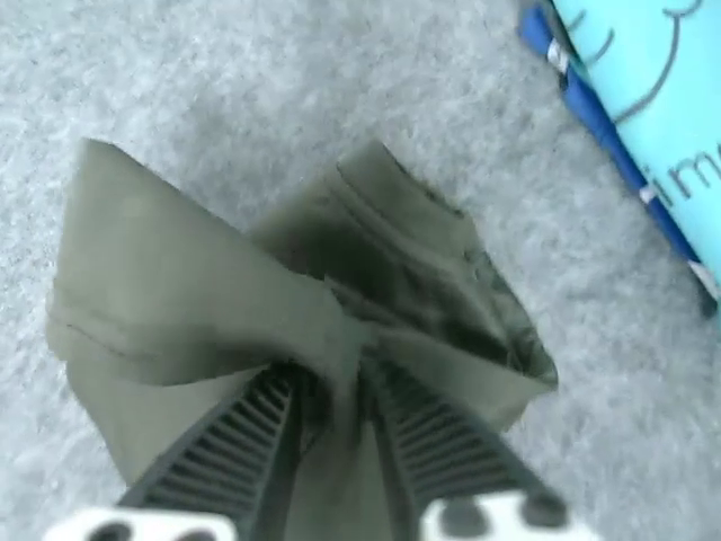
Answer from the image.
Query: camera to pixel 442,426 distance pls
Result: about 98 mm
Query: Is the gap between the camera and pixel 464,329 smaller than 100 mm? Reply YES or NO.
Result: NO
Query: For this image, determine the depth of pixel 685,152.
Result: about 180 mm
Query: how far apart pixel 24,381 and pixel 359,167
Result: about 176 mm
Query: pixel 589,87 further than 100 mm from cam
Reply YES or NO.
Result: YES
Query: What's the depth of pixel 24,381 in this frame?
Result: about 226 mm
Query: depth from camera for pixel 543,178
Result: about 220 mm
